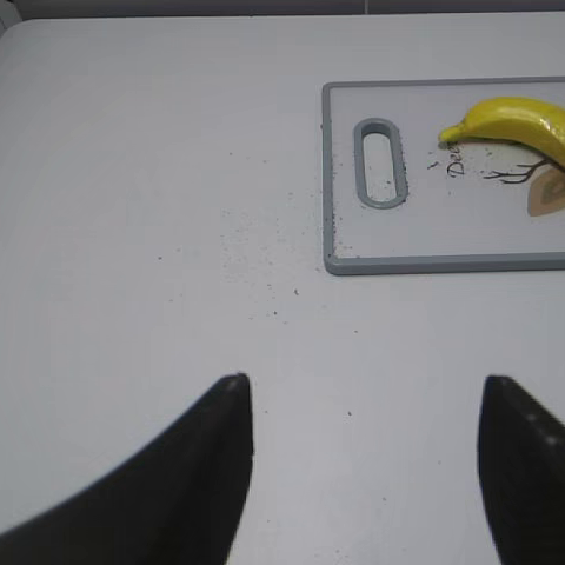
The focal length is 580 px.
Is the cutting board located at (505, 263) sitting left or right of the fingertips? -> Right, as far as I can tell.
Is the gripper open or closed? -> The gripper is open, with its two fingers spread apart.
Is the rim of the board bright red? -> No, the board's rim is grey.
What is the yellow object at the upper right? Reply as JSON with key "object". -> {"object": "banana"}
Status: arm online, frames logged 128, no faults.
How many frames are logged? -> 128 frames are logged.
